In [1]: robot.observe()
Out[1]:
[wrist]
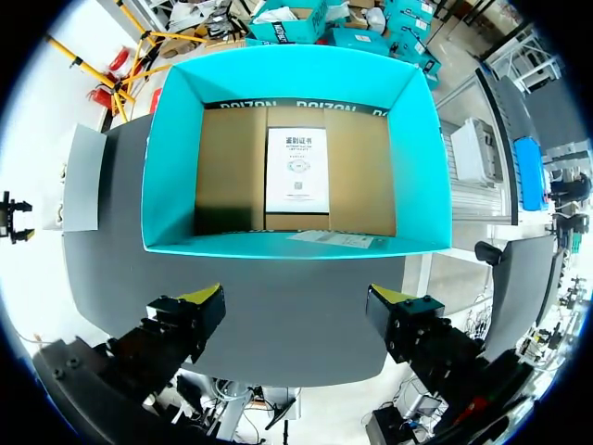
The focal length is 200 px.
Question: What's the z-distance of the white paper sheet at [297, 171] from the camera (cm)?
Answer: Roughly 34.8 cm.

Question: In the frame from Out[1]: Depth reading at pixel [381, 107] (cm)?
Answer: Roughly 31.7 cm.

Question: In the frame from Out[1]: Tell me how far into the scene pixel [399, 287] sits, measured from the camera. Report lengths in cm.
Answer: Roughly 35.4 cm.

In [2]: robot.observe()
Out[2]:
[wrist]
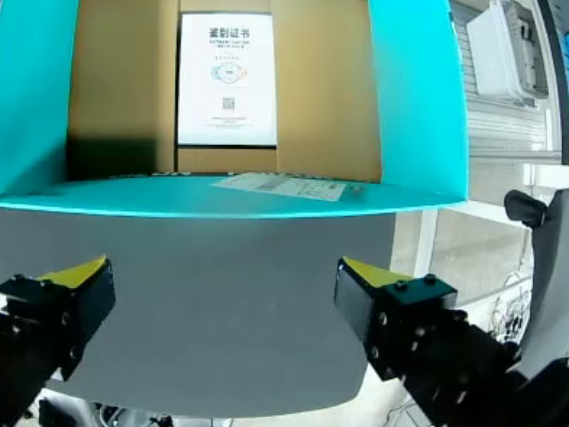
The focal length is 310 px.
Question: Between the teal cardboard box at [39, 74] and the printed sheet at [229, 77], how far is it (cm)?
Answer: Roughly 21.4 cm.

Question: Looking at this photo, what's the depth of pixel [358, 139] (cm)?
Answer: Roughly 35.8 cm.

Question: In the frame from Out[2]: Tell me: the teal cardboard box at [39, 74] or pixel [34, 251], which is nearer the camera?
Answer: The teal cardboard box at [39, 74].

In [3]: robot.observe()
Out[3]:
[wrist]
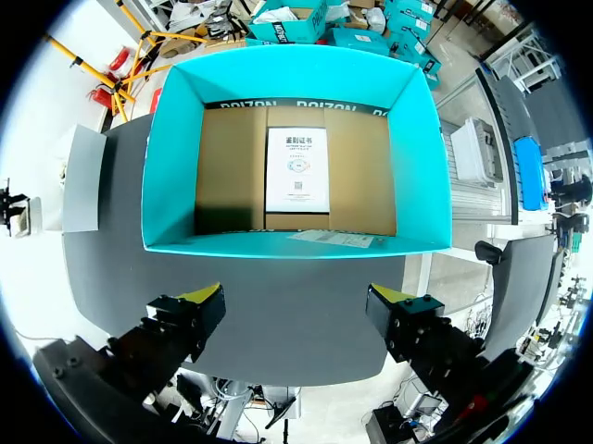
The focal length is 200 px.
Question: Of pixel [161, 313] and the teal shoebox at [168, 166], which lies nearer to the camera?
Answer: Pixel [161, 313].

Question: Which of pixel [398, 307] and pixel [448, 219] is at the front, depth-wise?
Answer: Pixel [398, 307].

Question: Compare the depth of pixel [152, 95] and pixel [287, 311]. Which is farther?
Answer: Pixel [152, 95].

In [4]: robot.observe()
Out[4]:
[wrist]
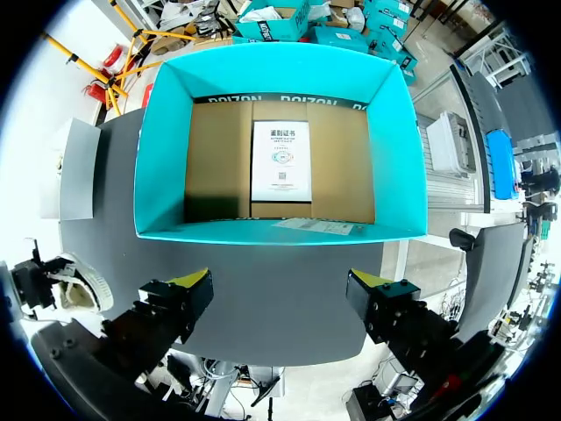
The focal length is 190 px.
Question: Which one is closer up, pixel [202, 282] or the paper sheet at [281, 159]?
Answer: Pixel [202, 282].

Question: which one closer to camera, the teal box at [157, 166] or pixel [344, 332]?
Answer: The teal box at [157, 166].

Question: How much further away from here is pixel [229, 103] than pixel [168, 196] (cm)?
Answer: Roughly 6.2 cm.

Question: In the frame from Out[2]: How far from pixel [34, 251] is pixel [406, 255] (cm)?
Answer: Roughly 114.0 cm.

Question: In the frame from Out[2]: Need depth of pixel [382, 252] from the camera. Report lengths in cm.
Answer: Roughly 40.2 cm.

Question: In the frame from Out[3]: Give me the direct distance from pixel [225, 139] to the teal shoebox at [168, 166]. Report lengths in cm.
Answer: Roughly 13.8 cm.

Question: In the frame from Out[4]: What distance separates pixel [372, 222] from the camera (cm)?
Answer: Roughly 34.3 cm.

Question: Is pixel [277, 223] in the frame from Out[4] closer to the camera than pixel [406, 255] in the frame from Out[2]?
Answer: Yes.

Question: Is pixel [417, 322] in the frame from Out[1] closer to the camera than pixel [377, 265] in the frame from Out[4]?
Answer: Yes.

